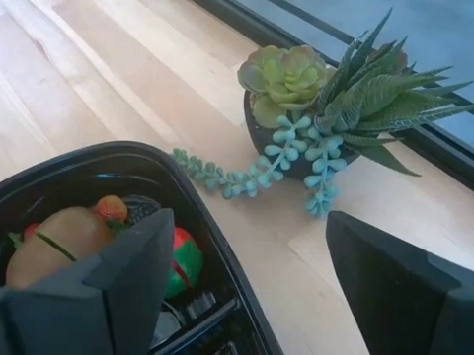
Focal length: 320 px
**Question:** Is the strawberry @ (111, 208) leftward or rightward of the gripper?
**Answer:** Left.

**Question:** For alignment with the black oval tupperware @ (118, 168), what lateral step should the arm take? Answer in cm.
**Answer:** 8.8 centimeters left.

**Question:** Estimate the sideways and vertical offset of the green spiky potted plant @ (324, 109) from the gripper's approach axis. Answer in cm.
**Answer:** 5.3 centimeters right / 2.4 centimeters up.

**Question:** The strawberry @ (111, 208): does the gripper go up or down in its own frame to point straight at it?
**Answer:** Down.

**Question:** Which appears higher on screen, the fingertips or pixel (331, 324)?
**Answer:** The fingertips.

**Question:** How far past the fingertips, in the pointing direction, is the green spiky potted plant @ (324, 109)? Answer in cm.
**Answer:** 10.8 centimeters.

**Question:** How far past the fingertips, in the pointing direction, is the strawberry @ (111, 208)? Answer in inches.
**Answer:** 4.3 inches.

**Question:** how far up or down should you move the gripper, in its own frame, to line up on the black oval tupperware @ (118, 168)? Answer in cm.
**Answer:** 2.1 centimeters down.

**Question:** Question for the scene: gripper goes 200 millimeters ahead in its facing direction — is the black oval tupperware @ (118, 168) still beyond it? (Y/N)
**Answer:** N.

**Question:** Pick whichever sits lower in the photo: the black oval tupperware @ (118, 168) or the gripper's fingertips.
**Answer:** The gripper's fingertips.

